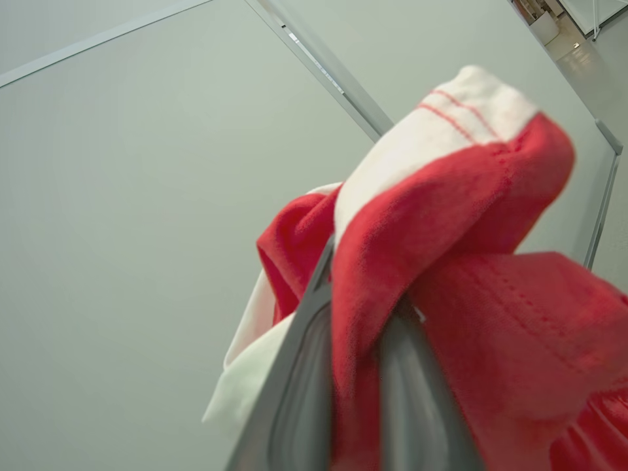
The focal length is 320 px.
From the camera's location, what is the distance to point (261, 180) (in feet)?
1.905

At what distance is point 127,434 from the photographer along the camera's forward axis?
0.432 m

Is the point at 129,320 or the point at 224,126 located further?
the point at 224,126

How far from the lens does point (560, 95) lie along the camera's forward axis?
102.0 centimetres

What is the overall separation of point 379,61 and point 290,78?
26.3 cm

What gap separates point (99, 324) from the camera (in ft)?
1.455

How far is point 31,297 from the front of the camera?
1.376ft

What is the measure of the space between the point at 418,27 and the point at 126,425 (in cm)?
107.4

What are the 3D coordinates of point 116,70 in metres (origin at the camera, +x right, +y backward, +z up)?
(-0.315, -0.520, 0.264)

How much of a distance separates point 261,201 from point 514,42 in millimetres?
1063

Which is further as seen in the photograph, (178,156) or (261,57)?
(261,57)

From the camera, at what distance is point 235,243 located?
0.540 m

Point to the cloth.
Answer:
(451,215)

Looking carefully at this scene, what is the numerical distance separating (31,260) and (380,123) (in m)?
0.671

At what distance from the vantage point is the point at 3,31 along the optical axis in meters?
0.474

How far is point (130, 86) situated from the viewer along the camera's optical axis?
522 mm

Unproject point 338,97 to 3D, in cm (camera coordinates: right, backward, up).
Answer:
(5.6, -69.9, 30.9)

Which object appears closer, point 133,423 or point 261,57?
point 133,423
